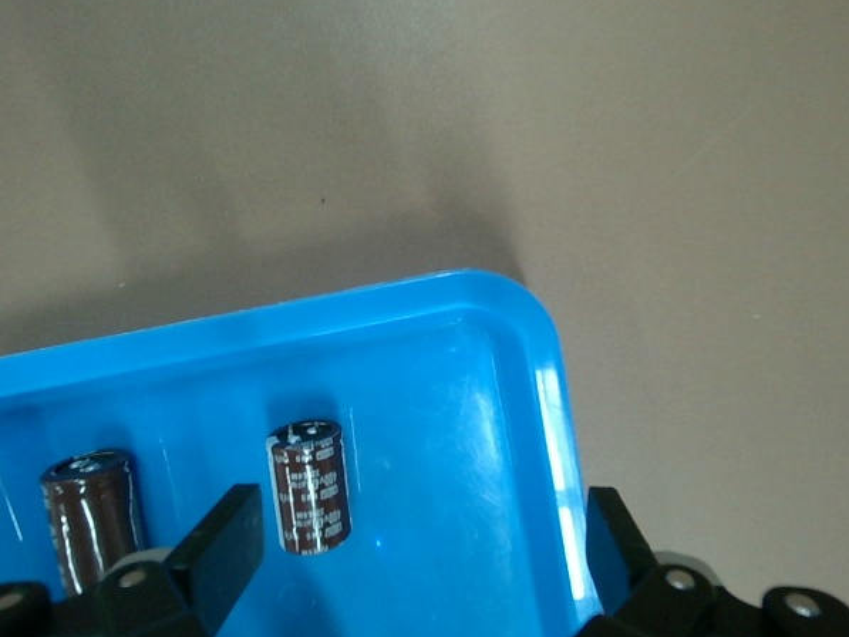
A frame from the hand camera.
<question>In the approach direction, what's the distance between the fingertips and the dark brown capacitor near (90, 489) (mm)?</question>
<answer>approximately 45 millimeters</answer>
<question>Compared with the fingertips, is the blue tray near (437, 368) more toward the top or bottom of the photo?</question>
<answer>top</answer>
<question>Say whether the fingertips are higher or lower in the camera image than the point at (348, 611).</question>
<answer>higher</answer>
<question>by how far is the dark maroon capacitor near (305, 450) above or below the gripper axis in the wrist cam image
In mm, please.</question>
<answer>4 millimeters up</answer>
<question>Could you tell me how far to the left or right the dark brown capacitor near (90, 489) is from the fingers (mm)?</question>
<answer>132 millimeters to the left</answer>
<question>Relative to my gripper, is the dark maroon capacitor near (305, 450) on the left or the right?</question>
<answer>left</answer>
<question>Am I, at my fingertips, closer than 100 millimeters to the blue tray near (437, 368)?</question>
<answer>yes</answer>
